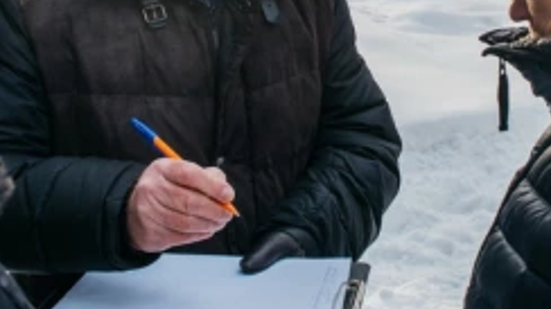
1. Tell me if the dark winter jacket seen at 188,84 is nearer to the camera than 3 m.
yep
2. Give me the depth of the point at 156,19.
1.47 m
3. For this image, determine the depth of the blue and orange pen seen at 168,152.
1.32 m
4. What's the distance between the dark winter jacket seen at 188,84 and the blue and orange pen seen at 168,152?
0.18 m
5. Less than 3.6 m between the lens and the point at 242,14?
yep
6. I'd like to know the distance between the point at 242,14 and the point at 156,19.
0.11 m
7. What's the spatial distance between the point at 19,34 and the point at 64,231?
0.26 m
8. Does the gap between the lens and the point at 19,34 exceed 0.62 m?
yep
